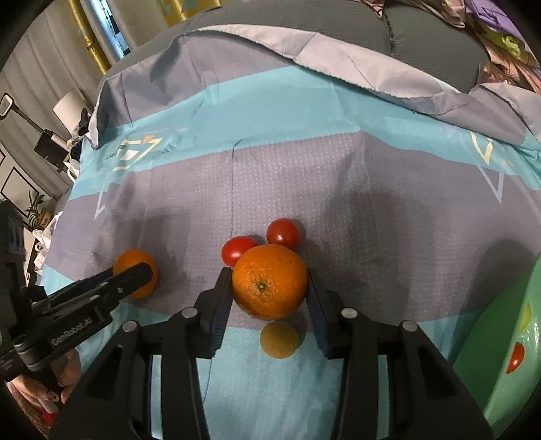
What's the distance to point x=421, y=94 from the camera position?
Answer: The depth is 0.194 meters.
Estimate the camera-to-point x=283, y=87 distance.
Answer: I'd estimate 0.308 meters.
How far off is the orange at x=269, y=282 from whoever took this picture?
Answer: About 0.098 meters.
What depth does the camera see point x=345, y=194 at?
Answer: 0.154 meters from the camera.
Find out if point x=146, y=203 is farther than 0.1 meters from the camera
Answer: Yes
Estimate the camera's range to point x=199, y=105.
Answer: 0.349 meters.
